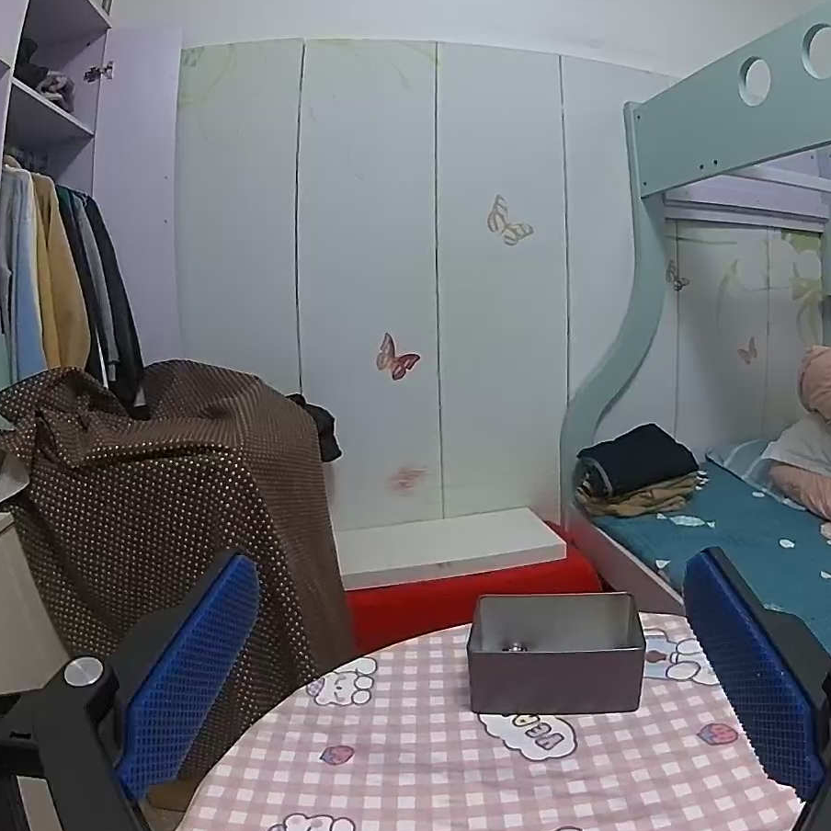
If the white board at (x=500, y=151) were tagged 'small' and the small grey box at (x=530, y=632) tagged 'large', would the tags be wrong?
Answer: yes
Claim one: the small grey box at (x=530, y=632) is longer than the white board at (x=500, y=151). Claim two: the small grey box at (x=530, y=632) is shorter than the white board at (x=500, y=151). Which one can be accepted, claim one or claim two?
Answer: claim two
